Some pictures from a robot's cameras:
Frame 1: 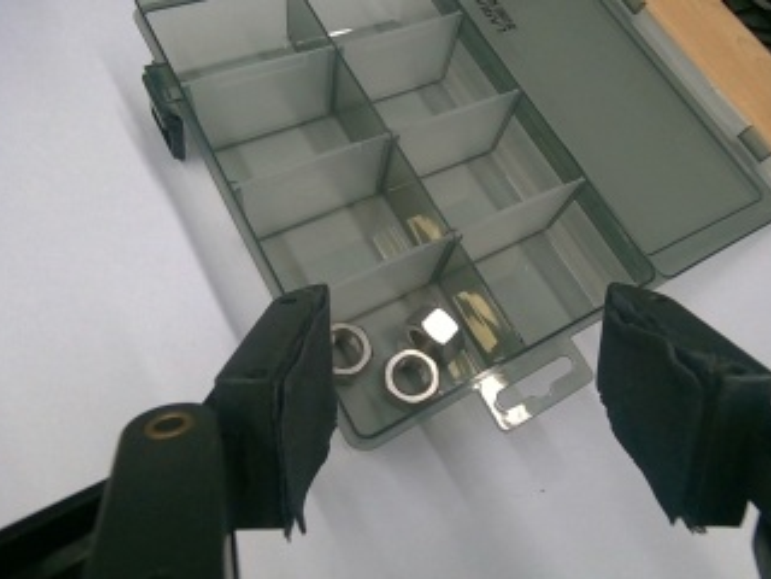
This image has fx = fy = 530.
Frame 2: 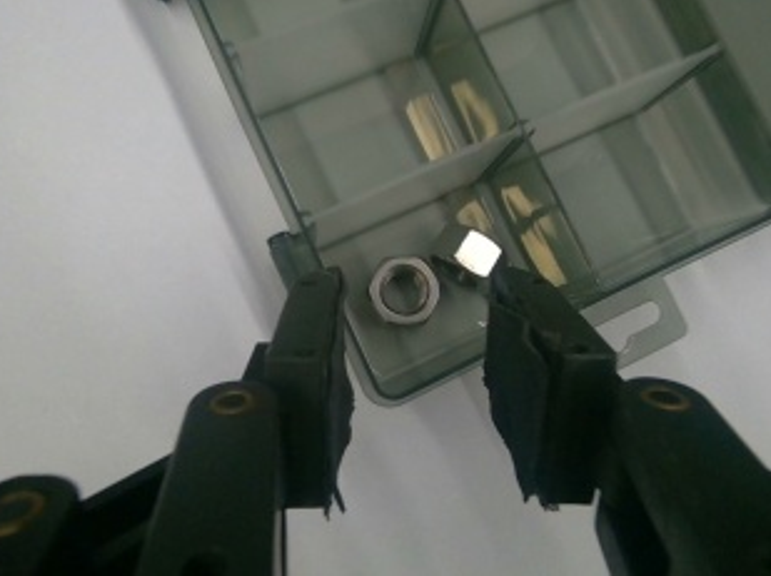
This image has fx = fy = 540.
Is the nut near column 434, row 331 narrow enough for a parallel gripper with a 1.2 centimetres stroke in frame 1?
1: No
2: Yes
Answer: 1
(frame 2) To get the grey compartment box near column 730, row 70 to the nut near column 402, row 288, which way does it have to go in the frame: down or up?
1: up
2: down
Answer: 2
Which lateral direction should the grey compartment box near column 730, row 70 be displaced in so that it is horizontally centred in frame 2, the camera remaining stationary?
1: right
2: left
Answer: 2
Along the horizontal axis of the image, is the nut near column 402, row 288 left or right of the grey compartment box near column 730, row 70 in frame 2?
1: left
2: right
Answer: 1
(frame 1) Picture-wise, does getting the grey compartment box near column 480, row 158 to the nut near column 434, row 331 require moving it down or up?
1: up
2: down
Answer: 2
